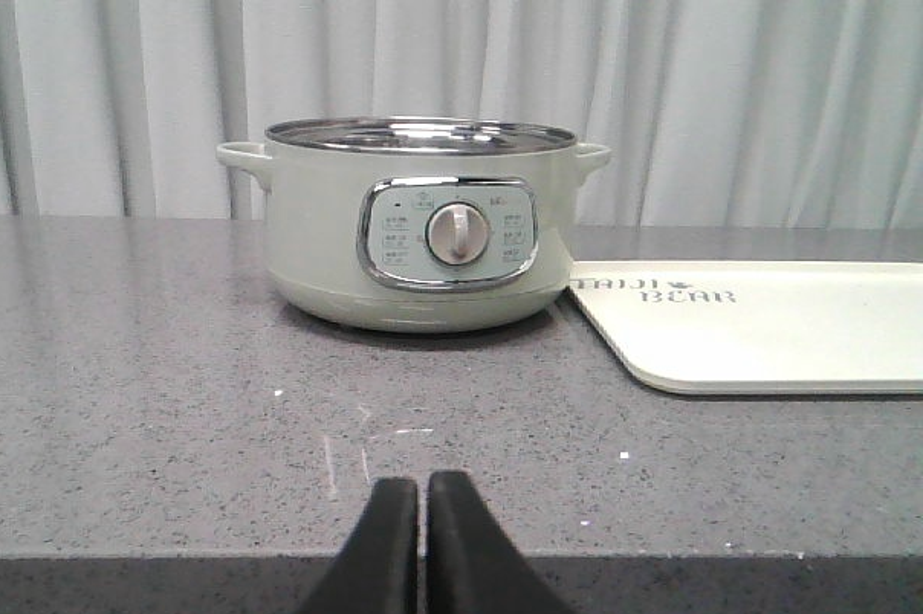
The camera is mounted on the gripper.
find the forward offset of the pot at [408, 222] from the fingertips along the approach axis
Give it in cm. 37.6 cm.
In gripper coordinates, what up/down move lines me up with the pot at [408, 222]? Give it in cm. Down 3.9 cm.
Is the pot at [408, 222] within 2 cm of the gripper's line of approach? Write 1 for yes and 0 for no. 0
